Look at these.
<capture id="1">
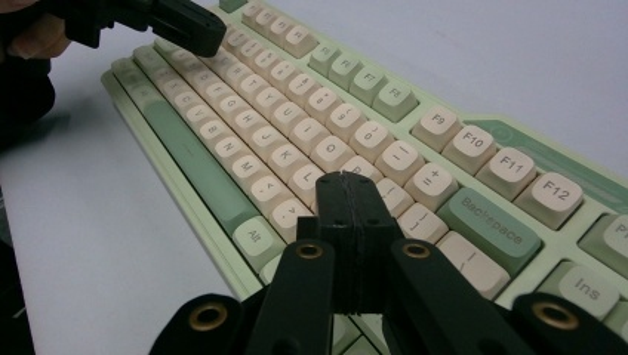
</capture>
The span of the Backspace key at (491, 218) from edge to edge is 18 mm.
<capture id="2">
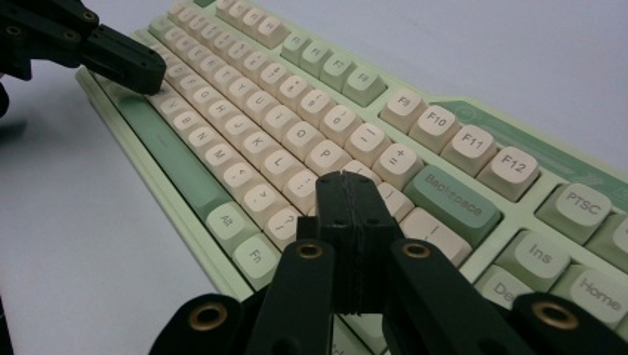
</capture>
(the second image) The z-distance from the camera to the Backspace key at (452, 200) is 129 mm.
